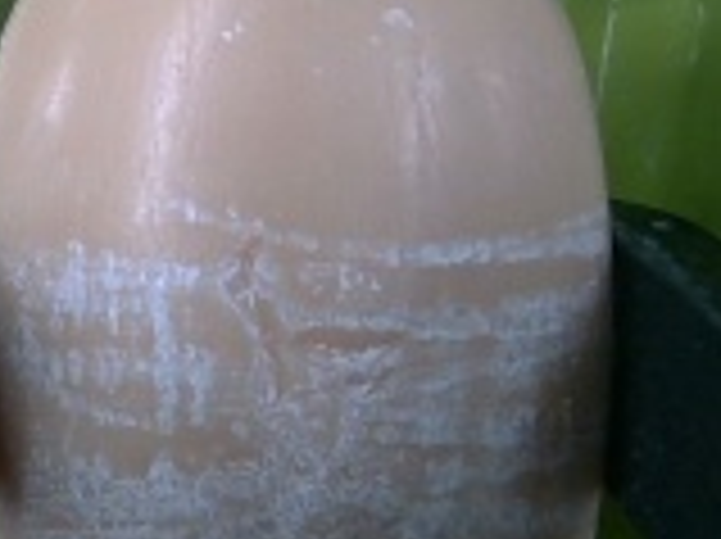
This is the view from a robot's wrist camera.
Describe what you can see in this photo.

A smooth, rounded beige object fills most of the view, with rough white streaks and marks across its lower half. A dark shape sits beside it on the right, in front of a bright green background.

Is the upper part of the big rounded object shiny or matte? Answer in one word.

Shiny

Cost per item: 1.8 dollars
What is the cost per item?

The cost per item is 1.8 dollars.

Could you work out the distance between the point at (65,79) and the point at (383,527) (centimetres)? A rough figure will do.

About 4cm.

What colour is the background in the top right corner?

The background there is green.

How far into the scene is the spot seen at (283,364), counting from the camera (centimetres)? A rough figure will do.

7cm or so.

